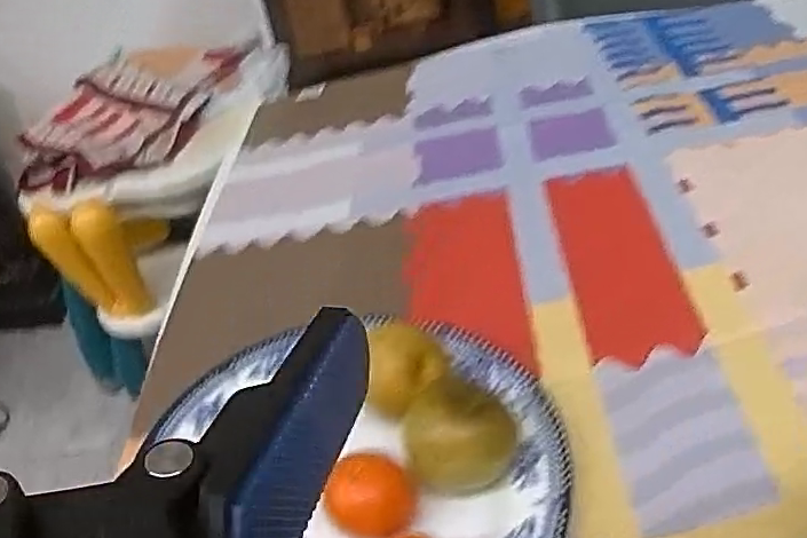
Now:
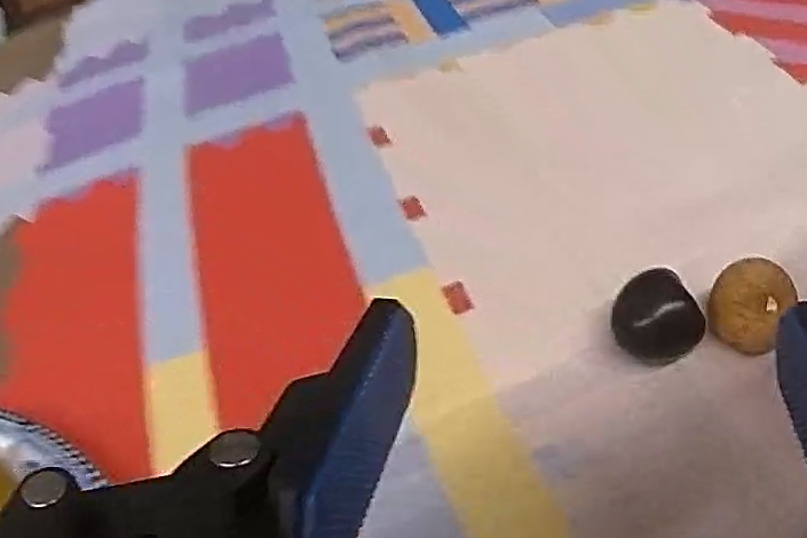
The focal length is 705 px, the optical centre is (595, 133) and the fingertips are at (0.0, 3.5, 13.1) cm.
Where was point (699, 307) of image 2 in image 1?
out of view
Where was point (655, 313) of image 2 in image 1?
out of view
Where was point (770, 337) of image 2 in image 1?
out of view
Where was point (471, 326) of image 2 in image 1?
[747, 295]
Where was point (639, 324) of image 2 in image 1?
out of view
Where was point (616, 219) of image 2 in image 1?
out of view
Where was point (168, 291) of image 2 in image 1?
[542, 268]
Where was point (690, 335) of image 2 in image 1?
out of view
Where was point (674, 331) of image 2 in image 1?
out of view
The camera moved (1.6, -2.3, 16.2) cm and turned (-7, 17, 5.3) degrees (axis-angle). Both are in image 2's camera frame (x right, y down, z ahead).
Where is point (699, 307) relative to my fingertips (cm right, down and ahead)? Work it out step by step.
In image 1: out of view, so can't triangulate
Depth: about 20.2 cm
Right of the camera: about 3.1 cm
Down from the camera: about 5.1 cm
Offset = (right, down, depth) - fingertips = (3.1, 5.1, 20.2) - (0.0, 3.5, 13.1) = (3.1, 1.6, 7.1) cm
Would the fingertips close on that exact spot? no
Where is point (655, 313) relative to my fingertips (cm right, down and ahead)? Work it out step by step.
In image 1: out of view, so can't triangulate
Depth: about 19.5 cm
Right of the camera = (x - centre x) * depth / focal length = (655 - 595) * 19.5 / 705 = 1.7 cm
Down from the camera = (y - centre y) * depth / focal length = (313 - 133) * 19.5 / 705 = 5.0 cm
Offset = (right, down, depth) - fingertips = (1.7, 5.0, 19.5) - (0.0, 3.5, 13.1) = (1.7, 1.5, 6.4) cm
Would the fingertips close on that exact spot? no
